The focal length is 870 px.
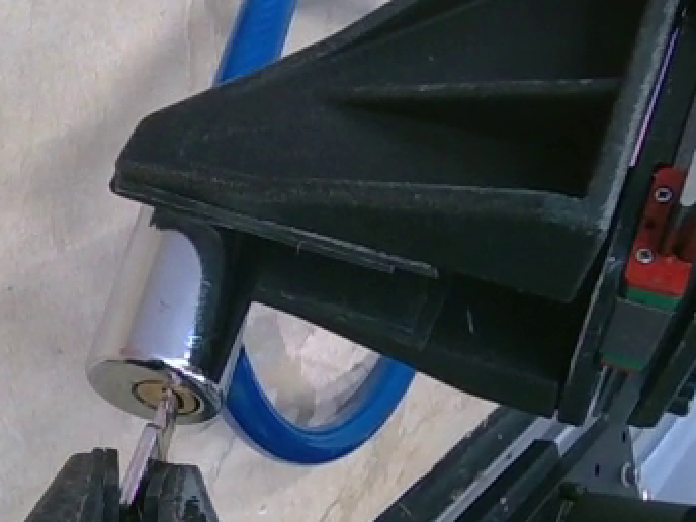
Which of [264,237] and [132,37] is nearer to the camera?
[264,237]

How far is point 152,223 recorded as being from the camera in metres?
0.15

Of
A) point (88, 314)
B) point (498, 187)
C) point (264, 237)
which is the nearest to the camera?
point (498, 187)

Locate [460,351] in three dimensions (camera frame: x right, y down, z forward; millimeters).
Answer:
(20, 17, 164)

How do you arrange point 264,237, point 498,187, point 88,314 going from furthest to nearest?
1. point 88,314
2. point 264,237
3. point 498,187

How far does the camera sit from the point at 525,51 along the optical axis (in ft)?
0.49

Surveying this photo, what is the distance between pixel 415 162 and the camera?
0.14 metres

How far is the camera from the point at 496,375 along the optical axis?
16.5cm

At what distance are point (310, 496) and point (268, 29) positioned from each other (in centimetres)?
17.5

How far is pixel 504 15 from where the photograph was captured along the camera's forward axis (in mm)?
154

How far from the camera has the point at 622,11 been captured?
15.0 cm

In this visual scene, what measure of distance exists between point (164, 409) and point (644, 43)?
0.09 m

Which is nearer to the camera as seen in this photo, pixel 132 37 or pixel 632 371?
pixel 632 371

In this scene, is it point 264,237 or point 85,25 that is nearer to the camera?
point 264,237

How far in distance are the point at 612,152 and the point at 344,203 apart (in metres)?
0.04

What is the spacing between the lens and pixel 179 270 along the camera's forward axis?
147mm

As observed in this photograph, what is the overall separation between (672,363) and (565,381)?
0.02 m

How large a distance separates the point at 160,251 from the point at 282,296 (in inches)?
1.18

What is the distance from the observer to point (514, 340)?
0.540 feet

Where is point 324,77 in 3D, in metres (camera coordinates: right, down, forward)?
(-0.005, -0.031, 0.152)

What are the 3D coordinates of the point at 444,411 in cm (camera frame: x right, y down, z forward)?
(4.0, 6.5, 38.3)

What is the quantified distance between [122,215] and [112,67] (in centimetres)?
4.2

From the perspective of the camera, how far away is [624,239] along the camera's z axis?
0.13 meters
